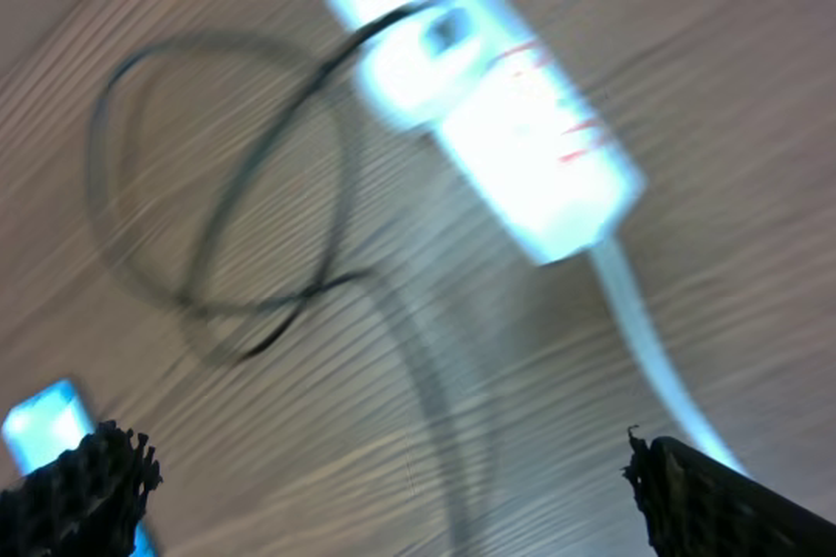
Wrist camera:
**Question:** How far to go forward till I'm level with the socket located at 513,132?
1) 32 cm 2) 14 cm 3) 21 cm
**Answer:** 3

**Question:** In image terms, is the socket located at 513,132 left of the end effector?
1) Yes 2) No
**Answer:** 2

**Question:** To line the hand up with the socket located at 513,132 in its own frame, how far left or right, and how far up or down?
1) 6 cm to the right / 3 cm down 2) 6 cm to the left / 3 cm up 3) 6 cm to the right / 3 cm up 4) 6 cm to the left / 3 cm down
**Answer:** 3

